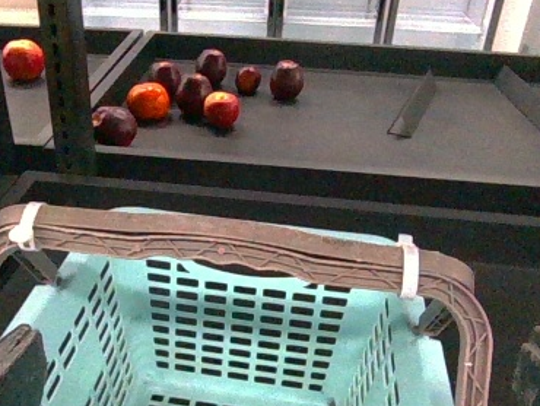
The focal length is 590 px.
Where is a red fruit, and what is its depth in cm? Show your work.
Pixel: (222, 107)
Endpoints: (203, 110), (240, 110)
Span in pixels = 240 - 203 = 37 px
True span ≈ 7.6 cm
Depth = focal length × true span / span in pixels = 590 × 7.6 / 37 = 121.2 cm
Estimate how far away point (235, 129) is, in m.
1.234
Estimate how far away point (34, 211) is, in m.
0.333
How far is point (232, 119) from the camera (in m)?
1.216
